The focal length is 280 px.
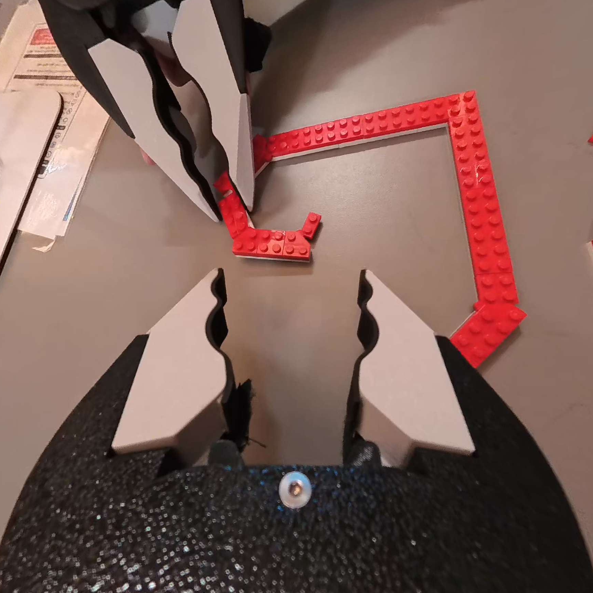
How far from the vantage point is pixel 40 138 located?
10.18 inches

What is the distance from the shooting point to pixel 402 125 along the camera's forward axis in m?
0.172

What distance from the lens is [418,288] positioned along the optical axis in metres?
0.153

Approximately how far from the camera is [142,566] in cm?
4.0

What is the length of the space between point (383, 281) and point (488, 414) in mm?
99

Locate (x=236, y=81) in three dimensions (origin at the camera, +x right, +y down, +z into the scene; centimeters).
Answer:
(-3.2, -11.1, 14.4)

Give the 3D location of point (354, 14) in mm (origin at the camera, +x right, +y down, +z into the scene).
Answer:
(43, -209, 208)

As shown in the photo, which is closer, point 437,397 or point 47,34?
point 437,397

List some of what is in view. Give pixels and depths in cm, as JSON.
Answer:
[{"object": "grey table", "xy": [355, 190], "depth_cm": 17.6}, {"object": "white tray", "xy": [6, 169], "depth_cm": 26.0}, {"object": "short loose-looking plate", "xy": [311, 225], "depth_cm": 17.1}]

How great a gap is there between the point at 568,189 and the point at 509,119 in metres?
0.052

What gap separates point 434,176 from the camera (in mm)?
166

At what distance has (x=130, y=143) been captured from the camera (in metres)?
0.234

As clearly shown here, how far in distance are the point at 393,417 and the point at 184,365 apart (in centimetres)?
5.8

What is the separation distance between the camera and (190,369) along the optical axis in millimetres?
77

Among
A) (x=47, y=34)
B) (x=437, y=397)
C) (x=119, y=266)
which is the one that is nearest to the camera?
(x=437, y=397)

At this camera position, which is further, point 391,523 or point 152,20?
point 152,20

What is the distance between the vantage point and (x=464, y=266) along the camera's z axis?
5.92 inches

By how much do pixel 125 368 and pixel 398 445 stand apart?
0.246ft
